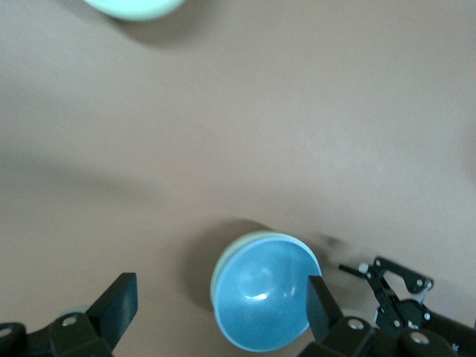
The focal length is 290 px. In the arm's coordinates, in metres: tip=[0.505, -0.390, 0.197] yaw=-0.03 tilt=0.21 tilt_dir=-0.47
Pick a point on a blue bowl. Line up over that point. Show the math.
Blue bowl: pixel (264, 298)
Going straight down, the gripper lands at: (201, 204)
Error right in the image: about 0.075 m
Error up in the image: about -0.129 m
Image right, in the arm's axes = (cos(yaw), sin(yaw)) = (cos(-0.03), sin(-0.03)) = (1.000, -0.030)
Image up, in the arm's axes = (-sin(yaw), cos(yaw)) = (0.030, 1.000)
Move = error right * image right + error up * image up = 0.075 * (1.000, -0.030) + (-0.129) * (0.030, 1.000) = (0.071, -0.131) m
New position = tip + move = (0.505, -0.390) + (0.071, -0.131) = (0.576, -0.521) m
Length of the move = sqrt(0.071^2 + (-0.131)^2) = 0.149 m
Lined up already (within 0.02 m)? 0.149 >= 0.02, so no
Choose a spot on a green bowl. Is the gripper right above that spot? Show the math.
Green bowl: pixel (216, 271)
Going straight down, the gripper lands at: (201, 204)
Error right in the image: about 0.011 m
Error up in the image: about -0.069 m
Image right, in the arm's axes = (cos(yaw), sin(yaw)) = (cos(-0.03), sin(-0.03)) = (1.000, -0.030)
Image up, in the arm's axes = (-sin(yaw), cos(yaw)) = (0.030, 1.000)
Move = error right * image right + error up * image up = 0.011 * (1.000, -0.030) + (-0.069) * (0.030, 1.000) = (0.009, -0.069) m
New position = tip + move = (0.505, -0.390) + (0.009, -0.069) = (0.514, -0.459) m
Length of the move = sqrt(0.009^2 + (-0.069)^2) = 0.070 m
Lined up (within 0.02 m)? 0.070 >= 0.02, so no
